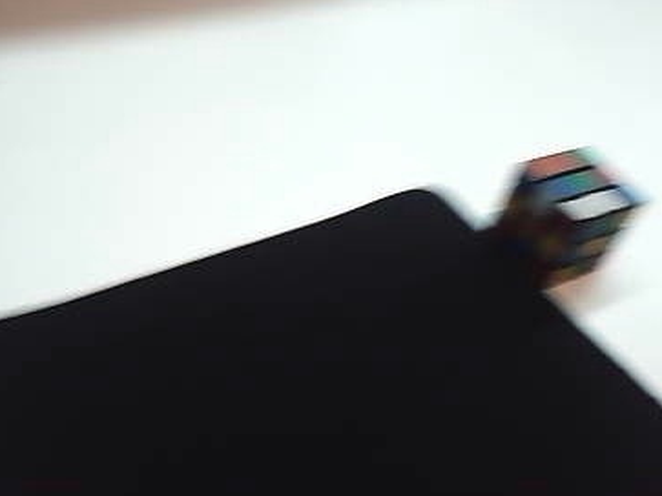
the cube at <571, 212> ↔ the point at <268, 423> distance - 0.218 m
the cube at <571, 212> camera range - 0.487 m
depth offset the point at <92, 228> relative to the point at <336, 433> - 0.065 m
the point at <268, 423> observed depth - 0.398 m
